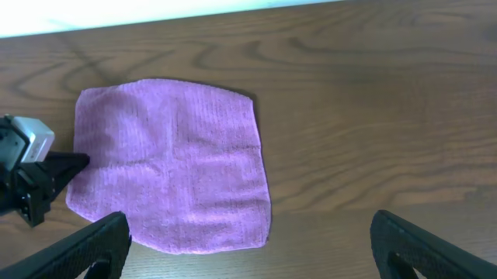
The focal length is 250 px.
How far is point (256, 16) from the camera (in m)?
0.444
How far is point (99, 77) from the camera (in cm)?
43.9
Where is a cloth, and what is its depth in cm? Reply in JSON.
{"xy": [175, 163], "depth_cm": 39.0}
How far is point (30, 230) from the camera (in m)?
0.387
